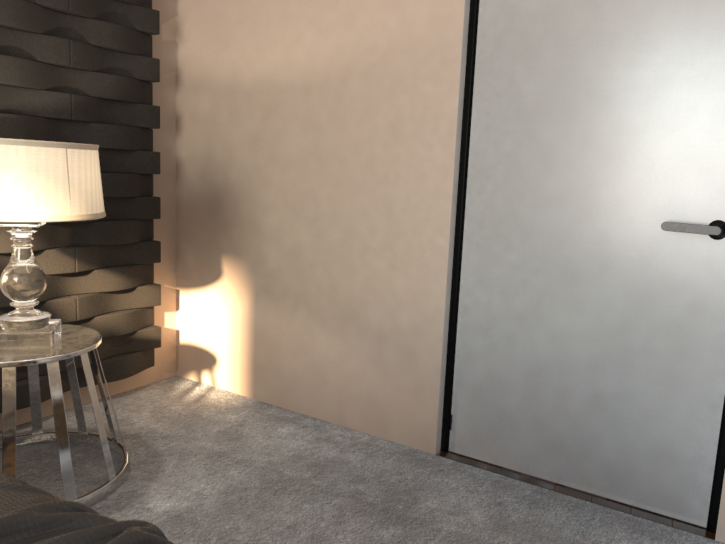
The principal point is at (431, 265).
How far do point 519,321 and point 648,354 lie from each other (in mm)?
454

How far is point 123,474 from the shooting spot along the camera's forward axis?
208cm

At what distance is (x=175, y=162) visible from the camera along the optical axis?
295 cm

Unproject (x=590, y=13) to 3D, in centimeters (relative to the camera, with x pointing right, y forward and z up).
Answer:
(52, 202, 82)

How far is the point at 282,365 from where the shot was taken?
2759mm

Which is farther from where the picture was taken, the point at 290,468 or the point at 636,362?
the point at 290,468

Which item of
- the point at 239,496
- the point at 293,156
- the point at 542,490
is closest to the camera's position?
the point at 239,496

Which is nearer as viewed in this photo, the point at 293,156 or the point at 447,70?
the point at 447,70

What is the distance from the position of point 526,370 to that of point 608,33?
1.18 metres

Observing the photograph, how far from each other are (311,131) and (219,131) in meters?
0.53

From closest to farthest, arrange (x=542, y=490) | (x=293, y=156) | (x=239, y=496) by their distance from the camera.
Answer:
(x=239, y=496) → (x=542, y=490) → (x=293, y=156)

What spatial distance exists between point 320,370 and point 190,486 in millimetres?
727

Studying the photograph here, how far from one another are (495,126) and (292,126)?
2.93ft

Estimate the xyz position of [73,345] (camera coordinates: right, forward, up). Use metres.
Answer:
(-1.13, 1.97, -0.25)

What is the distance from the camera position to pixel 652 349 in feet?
6.69

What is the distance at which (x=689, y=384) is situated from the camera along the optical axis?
1.99 meters

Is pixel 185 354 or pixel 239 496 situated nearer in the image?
pixel 239 496

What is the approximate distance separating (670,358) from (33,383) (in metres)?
2.22

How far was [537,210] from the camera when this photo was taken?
7.14 feet

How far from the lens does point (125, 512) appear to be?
6.25 feet

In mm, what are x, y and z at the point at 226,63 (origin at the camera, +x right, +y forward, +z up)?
(-899, 2736, 889)

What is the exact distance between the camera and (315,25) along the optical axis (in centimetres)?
249

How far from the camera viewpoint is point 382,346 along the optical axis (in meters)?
2.49
